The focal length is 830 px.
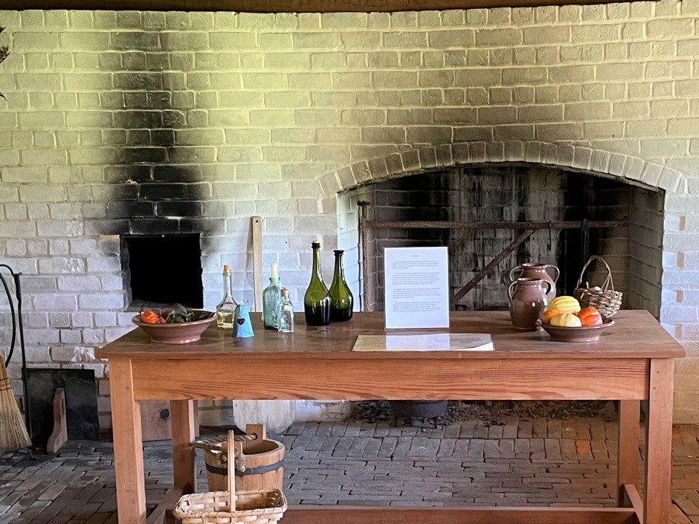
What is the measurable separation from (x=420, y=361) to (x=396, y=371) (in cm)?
10

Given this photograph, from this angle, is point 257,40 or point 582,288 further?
point 257,40

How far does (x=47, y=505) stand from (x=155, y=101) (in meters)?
2.29

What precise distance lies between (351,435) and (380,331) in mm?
1729

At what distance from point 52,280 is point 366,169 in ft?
6.61

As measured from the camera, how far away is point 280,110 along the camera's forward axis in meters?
4.96

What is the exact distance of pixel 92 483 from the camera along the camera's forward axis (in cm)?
457

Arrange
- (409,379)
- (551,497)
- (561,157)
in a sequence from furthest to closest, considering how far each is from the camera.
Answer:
1. (561,157)
2. (551,497)
3. (409,379)

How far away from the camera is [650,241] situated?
5054 millimetres

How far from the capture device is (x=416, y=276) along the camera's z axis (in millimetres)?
3505

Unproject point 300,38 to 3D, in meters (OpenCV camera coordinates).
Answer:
(-0.28, -1.31, 4.88)

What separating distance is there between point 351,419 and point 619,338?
245 cm

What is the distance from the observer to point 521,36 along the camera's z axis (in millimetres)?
4744

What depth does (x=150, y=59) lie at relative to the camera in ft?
16.2

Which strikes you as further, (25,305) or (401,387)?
(25,305)

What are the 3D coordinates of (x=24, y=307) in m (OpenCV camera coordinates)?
(-1.95, 0.27, 5.27)

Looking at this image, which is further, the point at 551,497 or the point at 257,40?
the point at 257,40

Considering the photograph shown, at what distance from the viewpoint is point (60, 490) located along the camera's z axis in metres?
4.50

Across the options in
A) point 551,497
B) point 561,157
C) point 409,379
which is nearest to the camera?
point 409,379

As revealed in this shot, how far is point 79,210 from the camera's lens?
16.9 ft

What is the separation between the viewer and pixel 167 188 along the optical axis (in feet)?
16.7

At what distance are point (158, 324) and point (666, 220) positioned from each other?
303 cm

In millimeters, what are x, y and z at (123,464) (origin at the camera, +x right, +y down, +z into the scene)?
(-895, 815, 3454)
